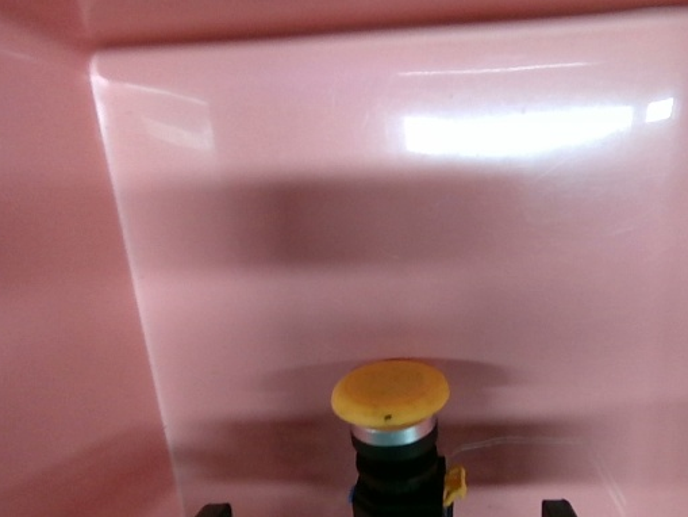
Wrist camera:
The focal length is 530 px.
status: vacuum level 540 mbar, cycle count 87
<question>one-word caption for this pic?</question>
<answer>Pink</answer>
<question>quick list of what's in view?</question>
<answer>pink glossy walls, yellow-topped black ribbed part, light reflections</answer>
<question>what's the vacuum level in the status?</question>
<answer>540 mbar</answer>
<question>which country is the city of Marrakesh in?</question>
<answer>Morocco</answer>
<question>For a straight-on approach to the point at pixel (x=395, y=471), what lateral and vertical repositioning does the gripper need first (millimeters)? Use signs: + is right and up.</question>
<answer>2, 10</answer>
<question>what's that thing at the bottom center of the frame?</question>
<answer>It's a black ribbed part with a round yellow cap and a silver collar.</answer>
